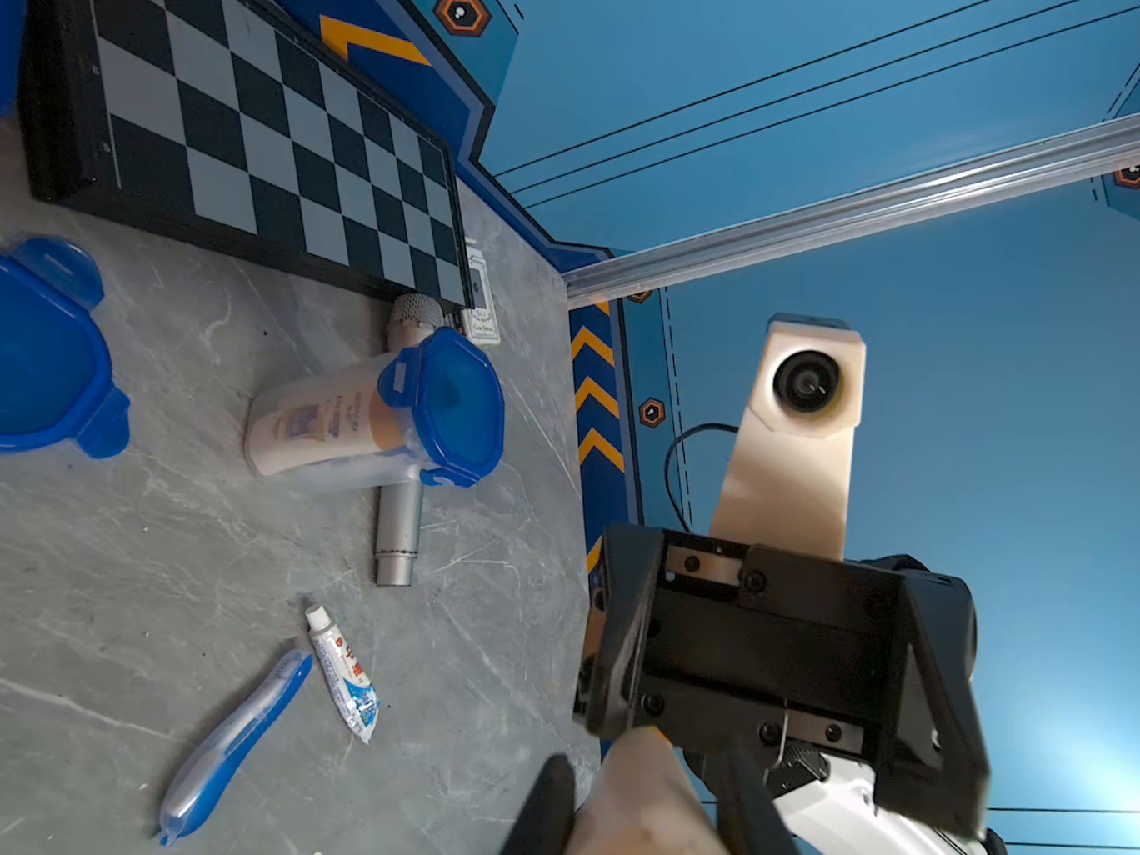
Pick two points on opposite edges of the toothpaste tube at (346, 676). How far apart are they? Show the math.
Actual size ~ 10.3 cm
Endpoints: (318, 604), (369, 736)
Apparent size = sqrt((369 - 318)**2 + (736 - 604)**2) = 142 px
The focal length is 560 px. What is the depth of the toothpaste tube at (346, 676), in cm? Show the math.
Distance = focal length * actual size / apparent size = 560 * 10.3 / 142 = 40.6 cm
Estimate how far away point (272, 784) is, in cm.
34.9
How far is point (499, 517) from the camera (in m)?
0.626
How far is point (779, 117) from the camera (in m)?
0.638
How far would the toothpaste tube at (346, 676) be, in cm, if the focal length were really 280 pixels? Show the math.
Distance = focal length * actual size / apparent size = 280 * 10.3 / 142 = 20.3 cm
